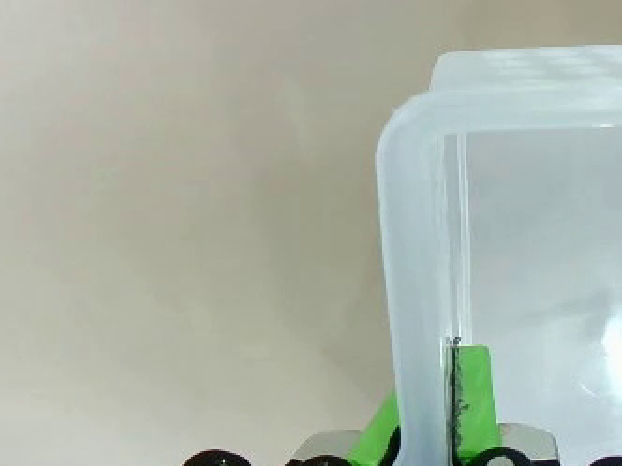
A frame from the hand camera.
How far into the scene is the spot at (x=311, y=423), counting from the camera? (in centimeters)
The spot at (x=311, y=423) sits about 26.0 centimetres away.

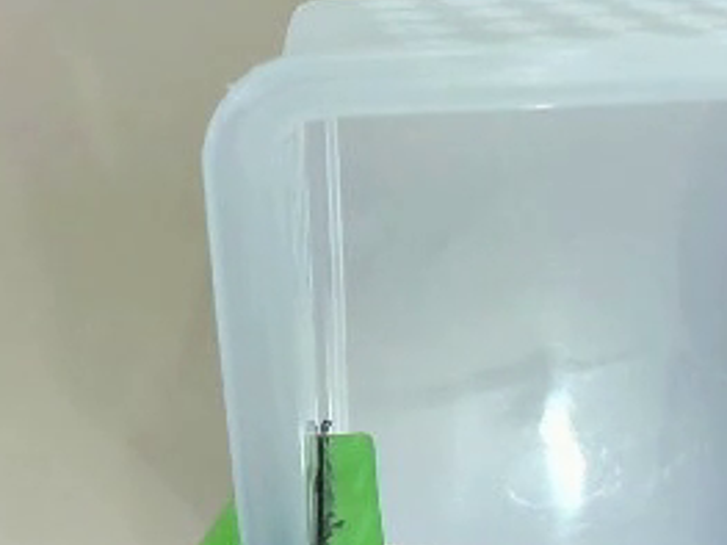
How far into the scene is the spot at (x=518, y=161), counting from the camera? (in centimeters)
The spot at (x=518, y=161) sits about 18.1 centimetres away.

